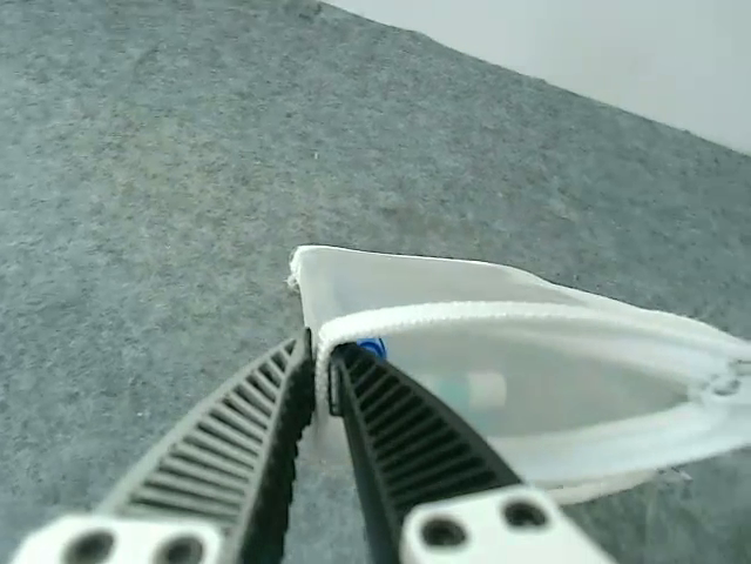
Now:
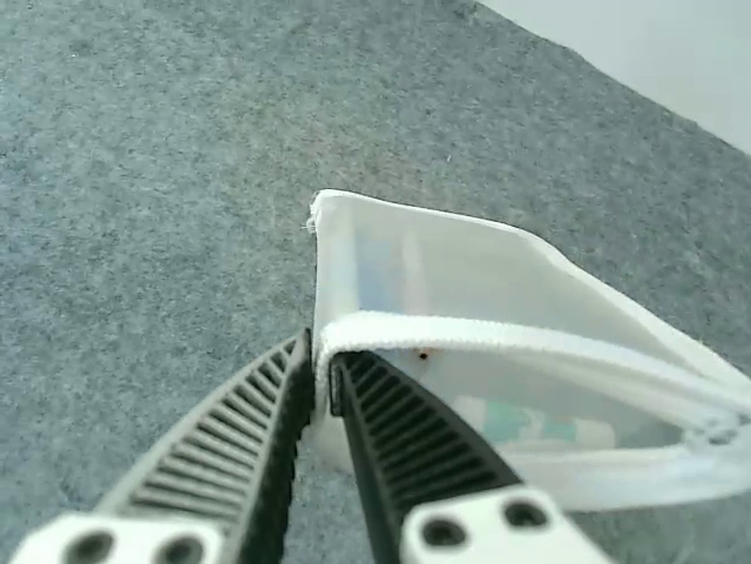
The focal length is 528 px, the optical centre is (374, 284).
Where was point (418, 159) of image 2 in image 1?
[285, 161]
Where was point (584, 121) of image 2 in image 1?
[439, 97]
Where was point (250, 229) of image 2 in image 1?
[126, 263]
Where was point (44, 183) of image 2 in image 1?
out of view
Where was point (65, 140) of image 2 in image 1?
out of view
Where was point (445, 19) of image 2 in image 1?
[292, 24]
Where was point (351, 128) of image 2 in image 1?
[214, 144]
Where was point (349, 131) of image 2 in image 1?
[212, 147]
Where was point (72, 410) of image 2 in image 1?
out of view
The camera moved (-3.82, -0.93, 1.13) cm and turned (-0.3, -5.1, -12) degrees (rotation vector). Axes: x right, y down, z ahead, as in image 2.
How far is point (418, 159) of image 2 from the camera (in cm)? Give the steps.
Same point in image 1: (285, 161)
Lens distortion: small
Corrected for the turn = (285, 161) rotated by (0.3, 5.1, 12) degrees = (360, 148)
Shift in x = 360 − 418 = -58 px
Pixels from centre = 360 − 374 = -14 px
Depth = (focal length × move right − pixels from centre × move ahead) ÷ shift = (528 × (-3.82) − (-14) × 1.13) ÷ (-58) = (-2016.96 − (-15.82)) ÷ (-58) = -2001.14 ÷ (-58) = 34.5 cm
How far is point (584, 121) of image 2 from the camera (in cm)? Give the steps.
Same point in image 1: (439, 97)
Lens distortion: small
Corrected for the turn = (439, 97) rotated by (0.3, 5.1, 12) degrees = (526, 113)
Shift in x = 526 − 584 = -58 px
Pixels from centre = 526 − 374 = 152 px
Depth = (focal length × move right − pixels from centre × move ahead) ÷ shift = (528 × (-3.82) − 152 × 1.13) ÷ (-58) = (-2016.96 − 171.76) ÷ (-58) = -2188.72 ÷ (-58) = 37.7 cm
